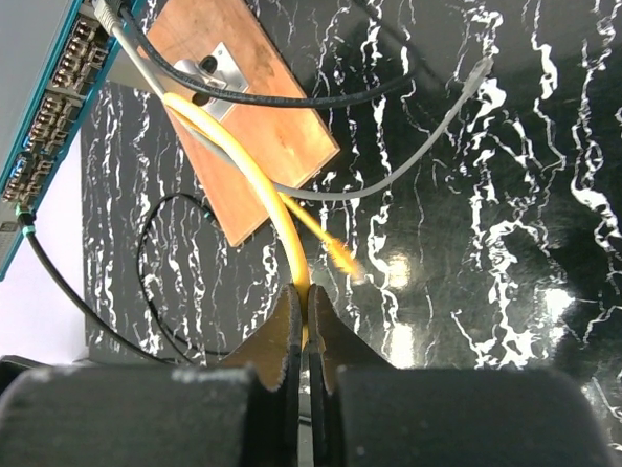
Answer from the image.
I want to know how far point (39, 4) is from the camera. -> About 0.300 m.
I want to know how far the brown wooden board seen at (246, 113) is from the camera. -> About 0.601 m.
I want to know how far point (445, 220) is from the camera. -> About 0.450 m.
I want to know how far point (552, 292) is from the camera. -> About 0.390 m.
